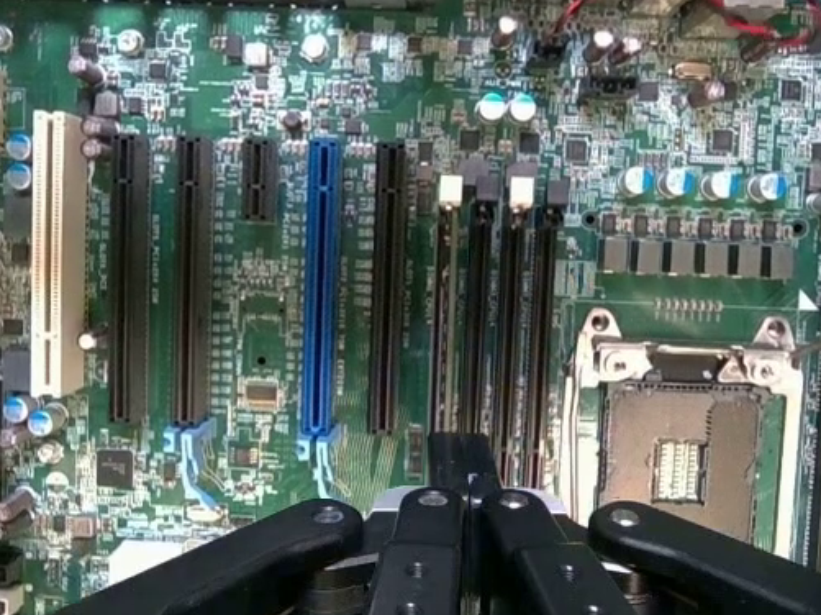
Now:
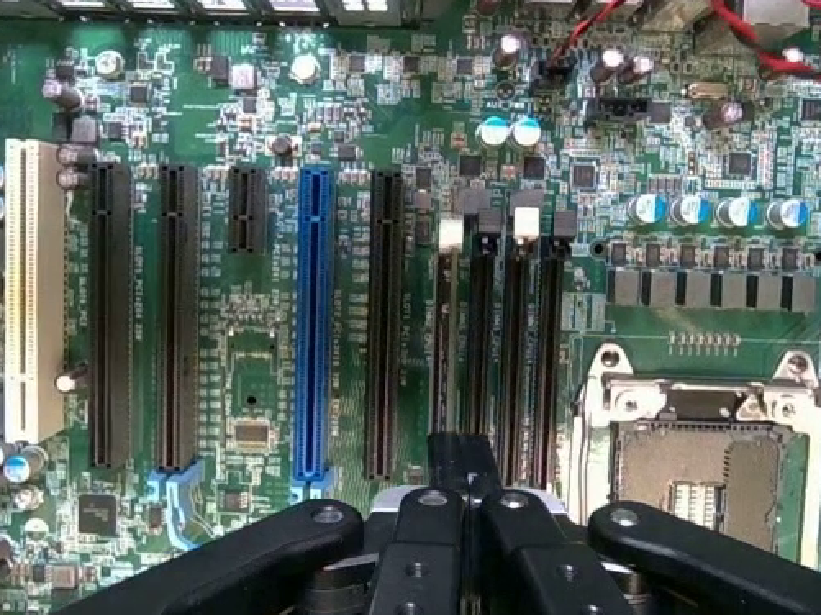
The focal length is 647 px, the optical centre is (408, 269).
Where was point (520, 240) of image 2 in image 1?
[516, 208]
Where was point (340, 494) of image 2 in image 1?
[344, 452]
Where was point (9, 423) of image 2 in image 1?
[34, 378]
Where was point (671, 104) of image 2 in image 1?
[658, 83]
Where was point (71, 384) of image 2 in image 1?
[92, 343]
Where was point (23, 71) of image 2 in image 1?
[49, 48]
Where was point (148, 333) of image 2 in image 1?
[164, 297]
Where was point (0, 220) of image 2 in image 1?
[27, 188]
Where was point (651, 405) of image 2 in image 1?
[638, 367]
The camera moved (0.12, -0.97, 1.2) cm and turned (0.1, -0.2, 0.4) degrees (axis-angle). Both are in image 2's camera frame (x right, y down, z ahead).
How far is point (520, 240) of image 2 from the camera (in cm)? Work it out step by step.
Same point in image 1: (516, 208)
Lens distortion: small
Corrected for the turn = (516, 208) rotated by (-0.1, 0.2, -0.4) degrees = (518, 208)
Disparity in y = 208 - 240 = -32 px
Pixels from centre = 208 - 269 = -61 px
Depth = (focal length * move down - pixels from centre * move ahead) / disparity = (647 * (-0.97) - (-61) * 1.2) / (-32) = (-627.59 - (-73.2)) / (-32) = -554.39 / (-32) = 17.3 cm
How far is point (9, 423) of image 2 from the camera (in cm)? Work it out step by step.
Same point in image 1: (34, 378)
Lens distortion: small
Corrected for the turn = (34, 378) rotated by (-0.1, 0.2, -0.4) degrees = (38, 382)
Disparity in y = 382 - 423 = -41 px
Pixels from centre = 382 - 269 = 113 px
Depth = (focal length * move down - pixels from centre * move ahead) / disparity = (647 * (-0.97) - 113 * 1.2) / (-41) = (-627.59 - 135.6) / (-41) = -763.19 / (-41) = 18.6 cm
